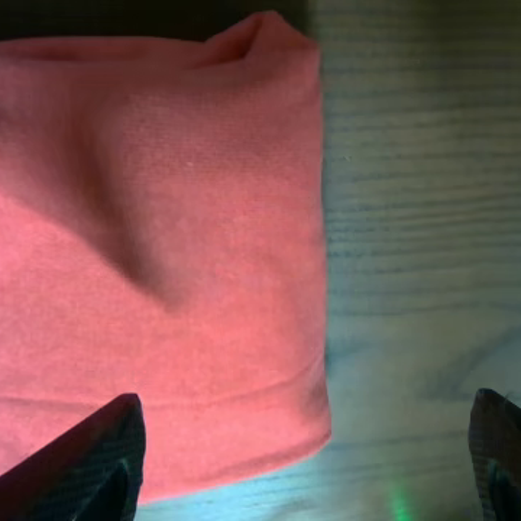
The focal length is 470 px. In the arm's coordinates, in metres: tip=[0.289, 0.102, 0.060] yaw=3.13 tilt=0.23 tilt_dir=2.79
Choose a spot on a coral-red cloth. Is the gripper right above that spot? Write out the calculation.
Coral-red cloth: pixel (84, 230)
Going straight down, the gripper lands at: (271, 311)
Offset right in the image ≈ -0.043 m
Offset up in the image ≈ 0.028 m
Image right, in the arm's axes = (cos(yaw), sin(yaw)) = (cos(3.13), sin(3.13)) = (-1.000, 0.012)
Image up, in the arm's axes = (-sin(yaw), cos(yaw)) = (-0.012, -1.000)
Move = offset right × image right + offset up × image up = -0.043 × (-1.000, 0.012) + 0.028 × (-0.012, -1.000) = (0.043, -0.029) m
Target = tip + move = (0.289, 0.102) + (0.043, -0.029) = (0.332, 0.073) m
Distance to move = √(0.043² + (-0.029)²) = 0.052 m
Lined up (within 0.02 m)? 0.052 ≥ 0.02, so no
